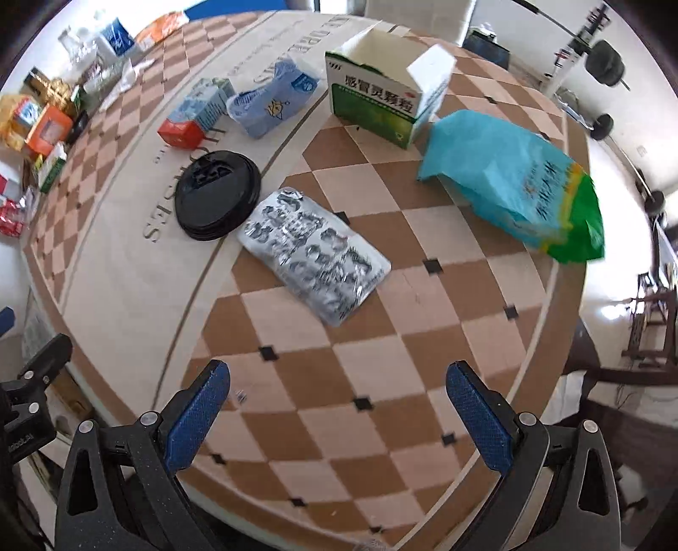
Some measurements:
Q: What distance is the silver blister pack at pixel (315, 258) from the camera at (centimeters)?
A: About 19.8 centimeters.
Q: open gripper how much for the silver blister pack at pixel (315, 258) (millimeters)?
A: About 68 millimeters.
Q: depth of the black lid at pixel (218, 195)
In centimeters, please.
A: About 20.1 centimeters.
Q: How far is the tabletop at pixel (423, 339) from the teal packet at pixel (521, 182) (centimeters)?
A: About 14.8 centimeters.
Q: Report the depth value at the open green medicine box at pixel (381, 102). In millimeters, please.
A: About 169 millimeters.
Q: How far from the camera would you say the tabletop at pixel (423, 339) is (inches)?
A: About 7.6 inches.
